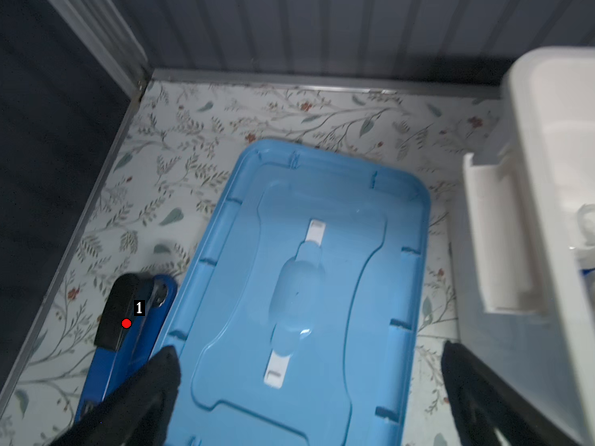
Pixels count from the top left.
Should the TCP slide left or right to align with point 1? left
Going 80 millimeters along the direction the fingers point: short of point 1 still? Yes.
